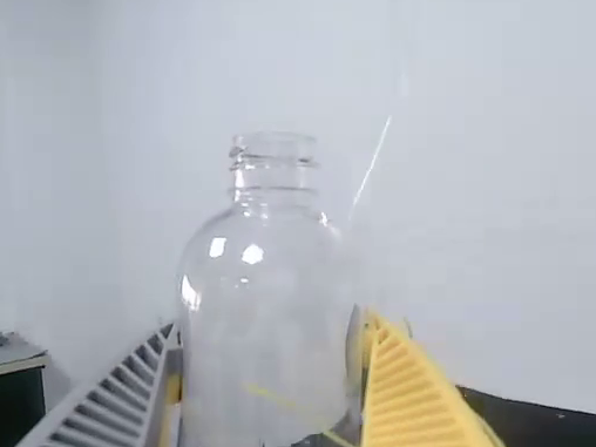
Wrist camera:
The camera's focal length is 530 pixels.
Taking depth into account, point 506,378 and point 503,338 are 3 cm apart.
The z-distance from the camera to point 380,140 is 52 cm.
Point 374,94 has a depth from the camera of 52 cm.
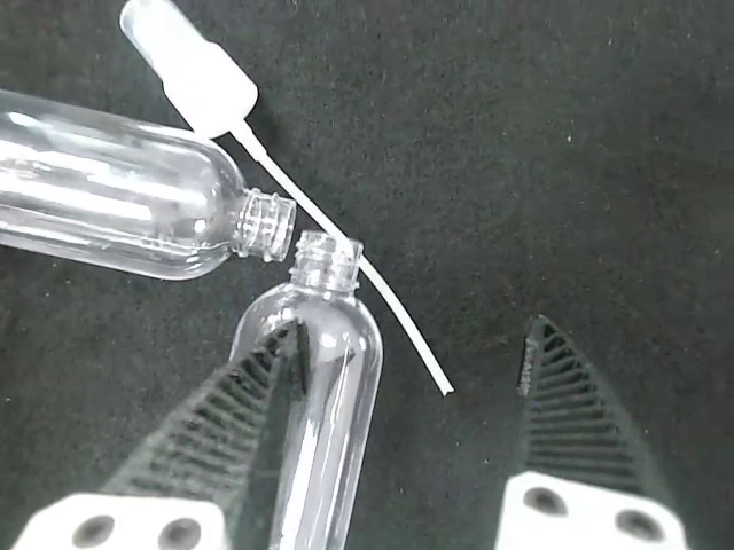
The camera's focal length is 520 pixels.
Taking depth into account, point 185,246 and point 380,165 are 7 cm apart.
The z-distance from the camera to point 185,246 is 14 cm.
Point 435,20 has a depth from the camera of 19 cm.
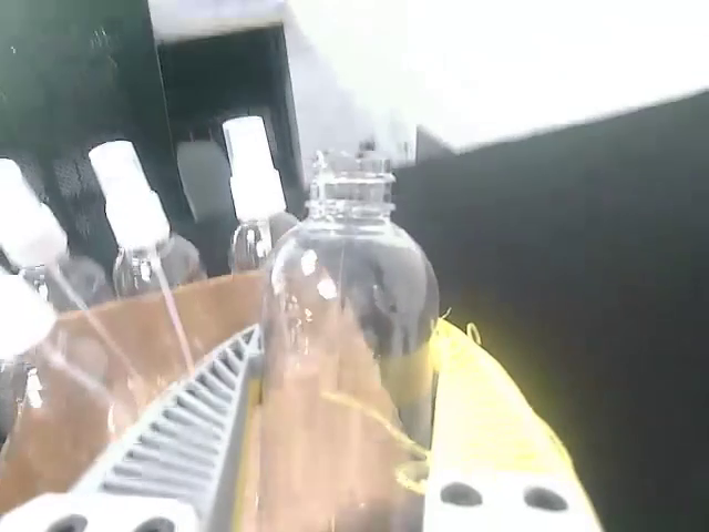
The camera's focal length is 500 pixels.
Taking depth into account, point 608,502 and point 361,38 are 161 cm apart.
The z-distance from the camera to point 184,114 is 109 cm.
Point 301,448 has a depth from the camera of 11 cm.
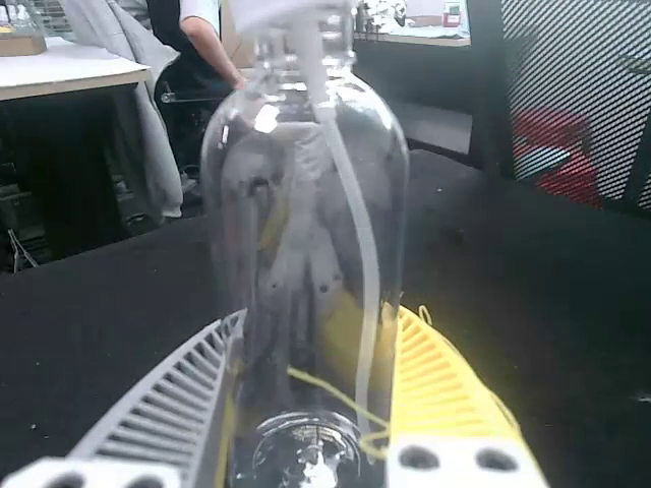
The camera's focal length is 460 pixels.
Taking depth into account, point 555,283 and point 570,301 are 2 cm apart.
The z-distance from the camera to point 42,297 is 33 cm.
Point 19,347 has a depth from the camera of 29 cm.
